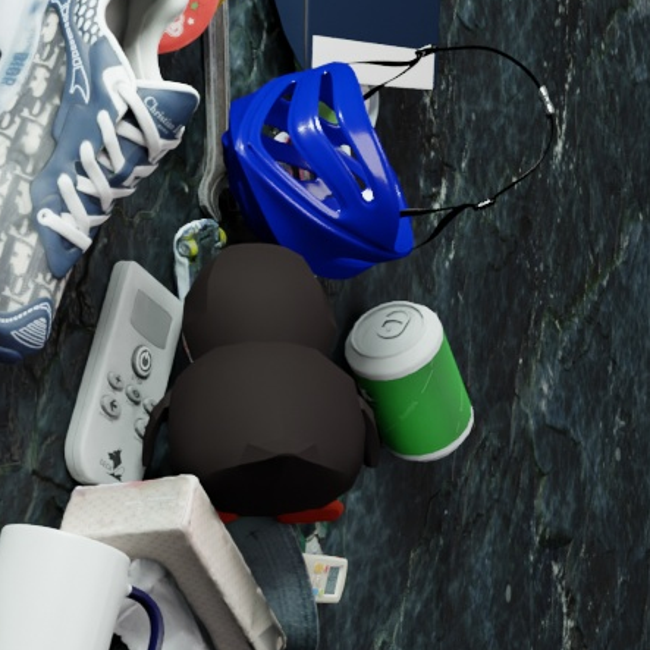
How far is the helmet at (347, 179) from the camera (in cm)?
97.1
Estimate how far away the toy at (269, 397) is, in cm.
89.5
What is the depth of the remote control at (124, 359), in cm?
89.9
